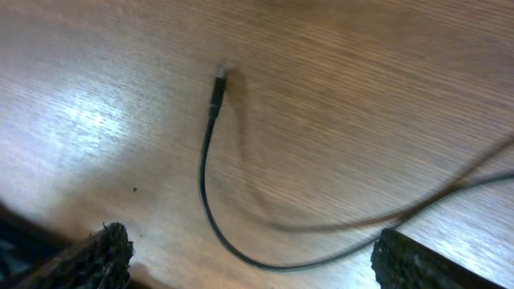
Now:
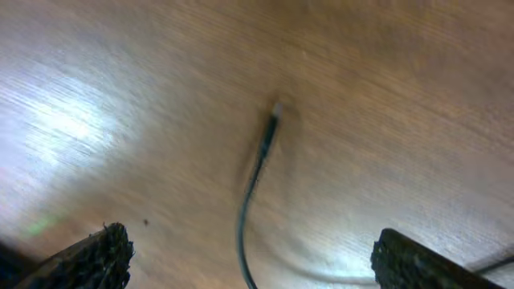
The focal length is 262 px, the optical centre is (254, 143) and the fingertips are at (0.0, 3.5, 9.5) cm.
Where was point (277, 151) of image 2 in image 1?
[229, 111]
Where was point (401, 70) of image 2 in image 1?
[323, 22]
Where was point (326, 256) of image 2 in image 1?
[286, 206]
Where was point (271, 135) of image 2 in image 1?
[221, 96]
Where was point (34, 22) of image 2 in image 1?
[31, 27]
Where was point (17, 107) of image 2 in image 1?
[27, 100]
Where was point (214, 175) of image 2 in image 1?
[182, 139]
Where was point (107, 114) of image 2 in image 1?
[94, 97]
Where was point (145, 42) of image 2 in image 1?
[115, 30]
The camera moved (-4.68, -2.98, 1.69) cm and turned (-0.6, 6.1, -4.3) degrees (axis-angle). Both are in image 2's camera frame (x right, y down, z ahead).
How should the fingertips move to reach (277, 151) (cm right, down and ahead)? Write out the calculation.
Match in image 1: (229, 111)
Lens distortion: small
With the camera's turn undone = (229, 111) rotated by (0.6, -6.1, 4.3) degrees = (203, 105)
Disparity in x = 203 − 277 = -74 px
Pixels from centre = 203 − 254 = -51 px
Depth = (focal length × move right − pixels from centre × move ahead) / disparity = (262 × (-4.68) − (-51) × 1.69) / (-74) = (-1226.16 − (-86.19)) / (-74) = -1139.97 / (-74) = 15.4 cm
Right of the camera = (x − centre x) × depth / focal length = (277 − 254) × 15.4 / 262 = 1.4 cm
Down from the camera = (y − centre y) × depth / focal length = (151 − 143) × 15.4 / 262 = 0.5 cm
From the fingertips = (right, down, depth) − fingertips = (1.4, 0.5, 15.4) − (0.0, 3.5, 9.5) = (1.4, -3.0, 5.9) cm
If I closed now, would that point be between the fingertips? no
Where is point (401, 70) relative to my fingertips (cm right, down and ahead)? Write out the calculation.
Match in image 1: (323, 22)
Lens distortion: small
With the camera's turn undone = (323, 22) rotated by (0.6, -6.1, 4.3) degrees = (303, 26)
Disparity in x = 303 − 401 = -98 px
Pixels from centre = 303 − 254 = 49 px
Depth = (focal length × move right − pixels from centre × move ahead) / disparity = (262 × (-4.68) − 49 × 1.69) / (-98) = (-1226.16 − 82.81) / (-98) = -1308.97 / (-98) = 13.4 cm
Right of the camera = (x − centre x) × depth / focal length = (401 − 254) × 13.4 / 262 = 7.5 cm
Down from the camera = (y − centre y) × depth / focal length = (70 − 143) × 13.4 / 262 = -3.7 cm
From the fingertips = (right, down, depth) − fingertips = (7.5, -3.7, 13.4) − (0.0, 3.5, 9.5) = (7.5, -7.2, 3.9) cm
If I closed now, would that point be between the fingertips? no
